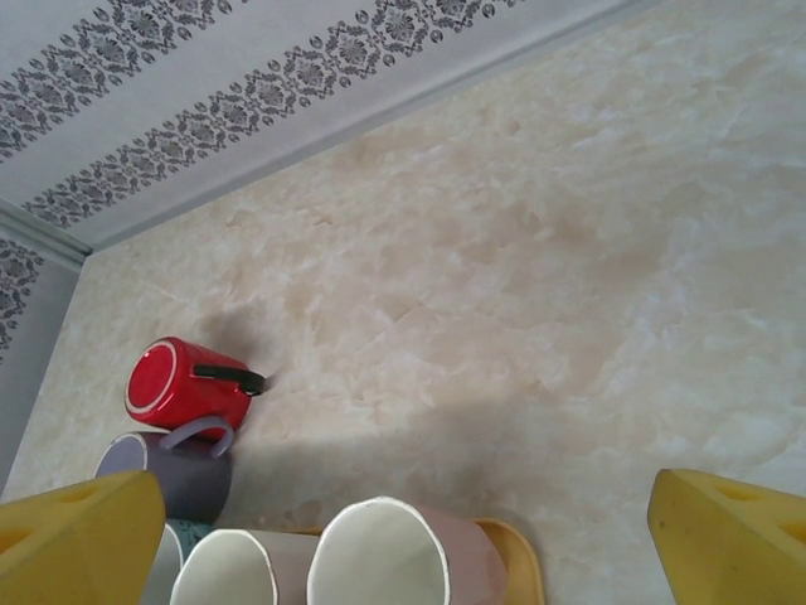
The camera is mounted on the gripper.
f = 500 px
- Suppose the red mug at <183, 381> is slid to the right in the camera's view while the gripper stays still. Relative to the gripper, is the red mug at <183, 381> moving toward it or away from it?
- Toward it.
- If the camera panned right, would the light blue mug at <180, 535>'s distance from the centre of the view grow?
- Yes.
